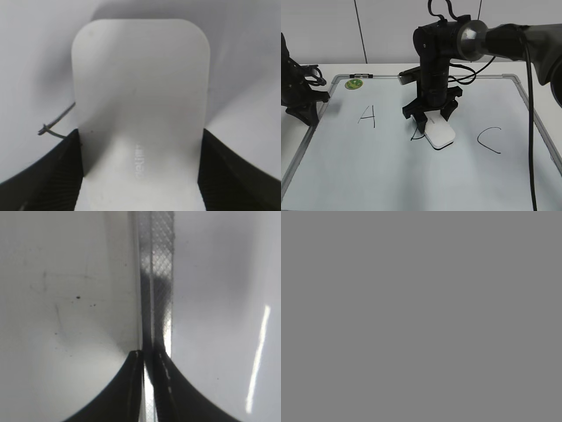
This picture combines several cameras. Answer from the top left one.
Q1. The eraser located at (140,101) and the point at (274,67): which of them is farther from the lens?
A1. The point at (274,67) is the farther one.

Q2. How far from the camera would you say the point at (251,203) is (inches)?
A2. The depth is 2.4 inches.

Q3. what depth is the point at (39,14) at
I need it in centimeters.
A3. It's roughly 13.0 centimeters from the lens.

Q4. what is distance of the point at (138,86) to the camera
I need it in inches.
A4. Depth: 4.0 inches.

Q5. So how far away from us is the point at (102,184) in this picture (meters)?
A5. About 0.119 meters from the camera.

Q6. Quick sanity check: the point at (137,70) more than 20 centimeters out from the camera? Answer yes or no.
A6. no

